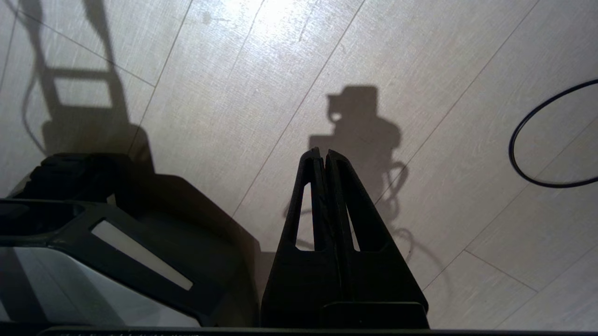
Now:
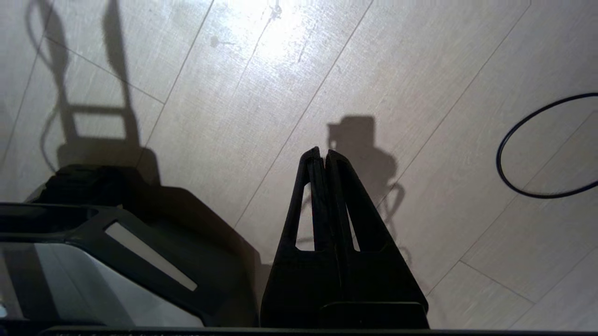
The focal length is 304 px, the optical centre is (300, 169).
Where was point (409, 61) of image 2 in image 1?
[421, 40]
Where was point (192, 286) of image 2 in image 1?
[187, 285]
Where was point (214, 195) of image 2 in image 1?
[211, 183]
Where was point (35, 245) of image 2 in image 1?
[15, 249]
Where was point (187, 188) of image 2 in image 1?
[182, 176]
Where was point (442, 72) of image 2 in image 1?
[456, 52]
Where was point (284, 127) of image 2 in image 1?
[284, 112]
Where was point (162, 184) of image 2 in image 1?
[156, 171]
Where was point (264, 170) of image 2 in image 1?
[263, 158]
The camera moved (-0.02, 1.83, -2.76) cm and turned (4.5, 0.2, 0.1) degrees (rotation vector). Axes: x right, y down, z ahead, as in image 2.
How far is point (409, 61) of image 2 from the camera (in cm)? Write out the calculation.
Same point in image 1: (421, 40)
Lens distortion: small
Corrected for the turn = (421, 40) rotated by (-4.5, -0.2, -0.1) degrees = (416, 67)
Shift in x = 416 - 409 = 7 px, too small to triangulate
Depth by eye: about 46.3 cm
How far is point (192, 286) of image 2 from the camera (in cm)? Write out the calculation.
Same point in image 1: (187, 285)
Lens distortion: small
Corrected for the turn = (187, 285) rotated by (-4.5, -0.2, -0.1) degrees = (182, 314)
Shift in y = 314 - 286 = 28 px
Pixels from centre = 314 - 169 = 145 px
Depth = (focal length * move down - pixels from centre * move ahead) / shift = (304 * 1.83 - 145 * (-2.76)) / 28 = (556.32 - (-400.2)) / 28 = 956.52 / 28 = 34.2 cm
